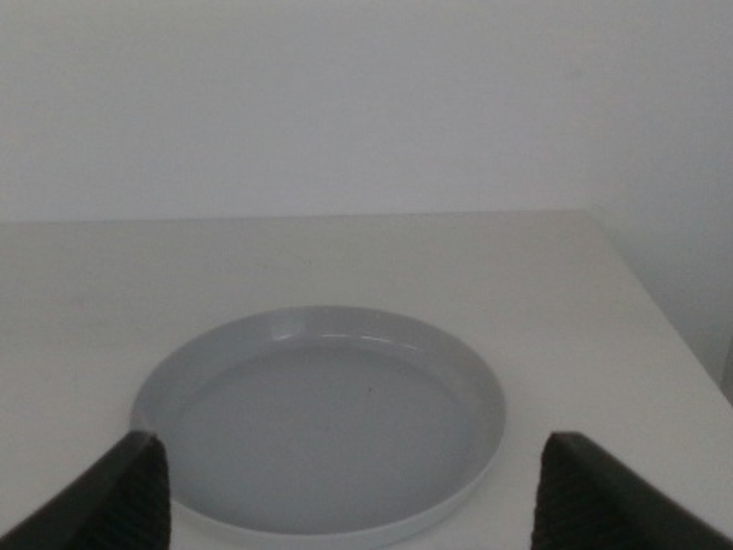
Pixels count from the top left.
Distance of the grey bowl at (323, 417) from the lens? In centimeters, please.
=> 40.2cm
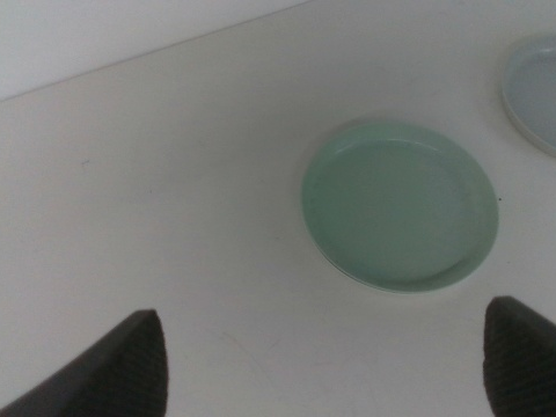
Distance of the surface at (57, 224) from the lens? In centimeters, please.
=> 51.5cm
